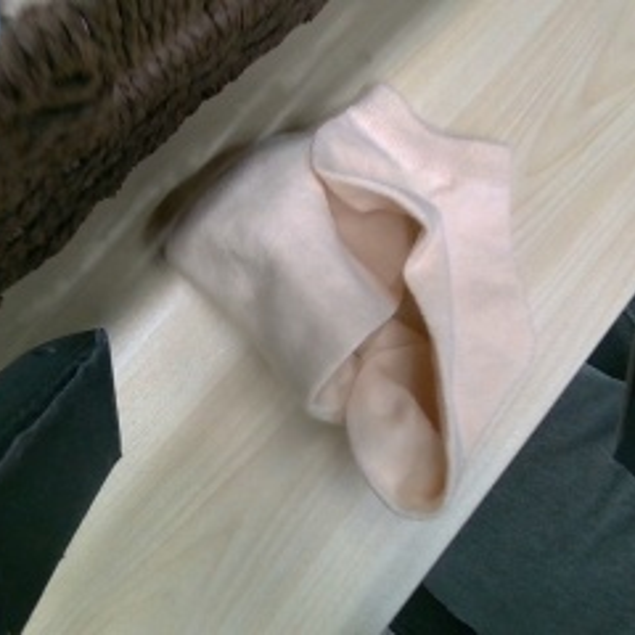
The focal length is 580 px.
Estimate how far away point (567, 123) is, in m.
0.244
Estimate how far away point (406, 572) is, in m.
0.219
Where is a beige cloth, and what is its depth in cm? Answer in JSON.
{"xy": [342, 242], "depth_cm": 19.8}
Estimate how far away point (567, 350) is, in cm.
23.9
